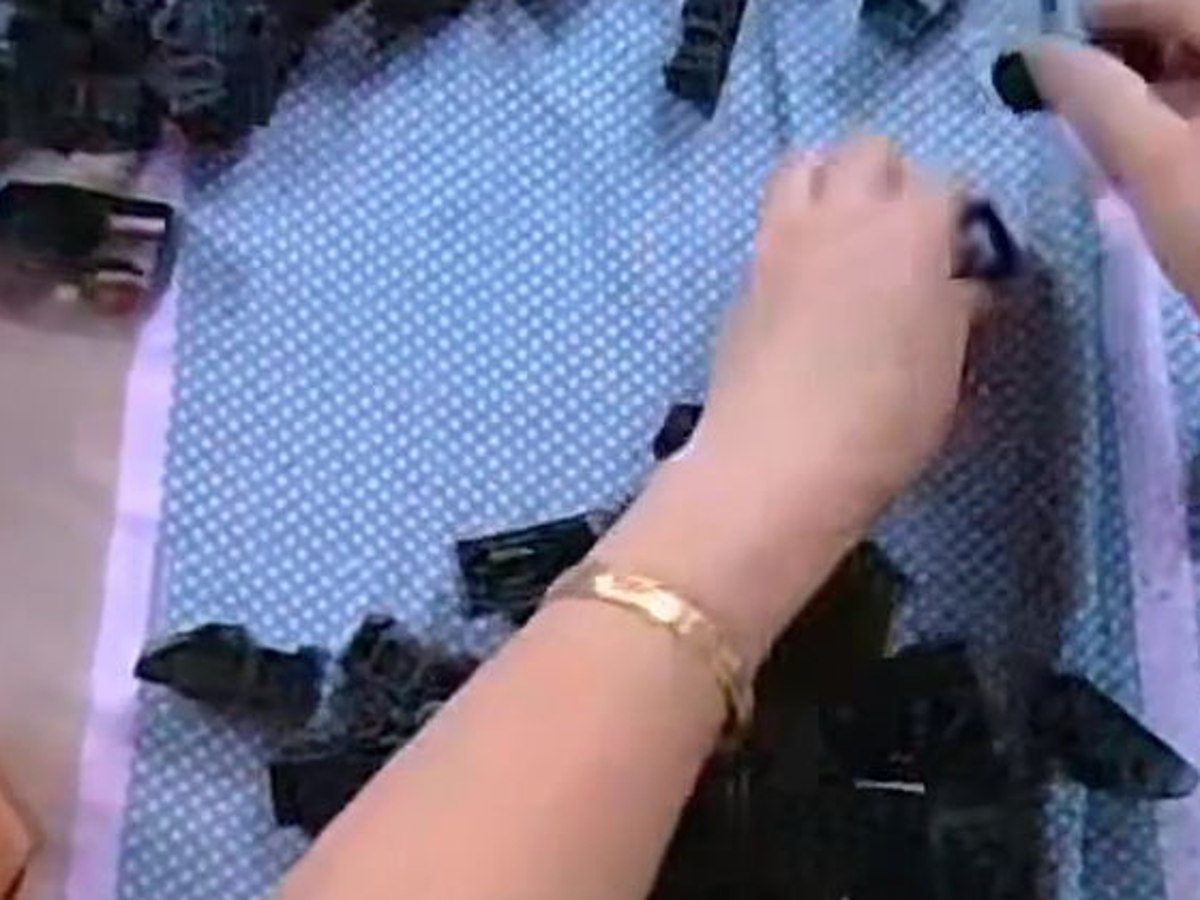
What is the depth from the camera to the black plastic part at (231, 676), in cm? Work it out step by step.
Edges: (147, 649), (320, 701)
Real span across the line of sight: about 5.1 cm
Apparent span = sqrt((320 - 147)^2 + (701 - 649)^2) = 181 px
Focal length: about 1550 px
Distance from the camera = focal length * real span / apparent span = 1550 * 5.1 / 181 = 43.7 cm
